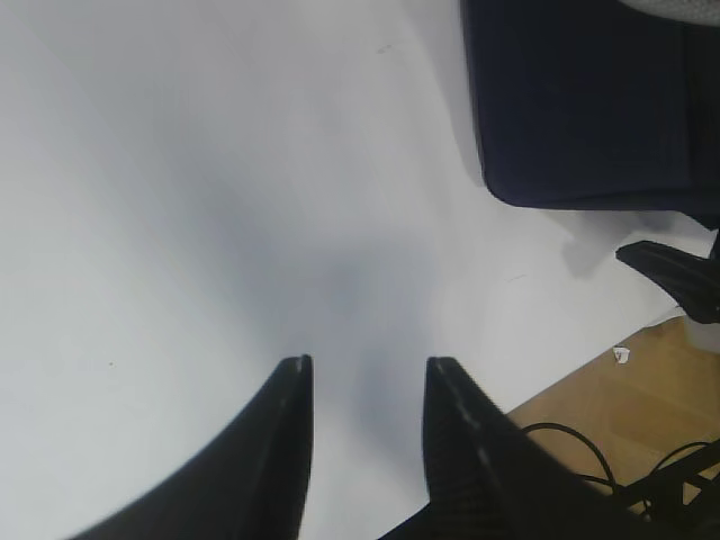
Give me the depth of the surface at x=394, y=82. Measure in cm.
30.0 centimeters or so.
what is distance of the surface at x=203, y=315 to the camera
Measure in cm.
About 26.6 centimeters from the camera.
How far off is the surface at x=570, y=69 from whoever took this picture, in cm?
Roughly 24.8 centimeters from the viewpoint.
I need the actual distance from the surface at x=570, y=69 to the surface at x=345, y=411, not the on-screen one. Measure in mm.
206 millimeters
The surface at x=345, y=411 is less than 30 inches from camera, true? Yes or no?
yes
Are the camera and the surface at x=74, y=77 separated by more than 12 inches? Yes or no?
no
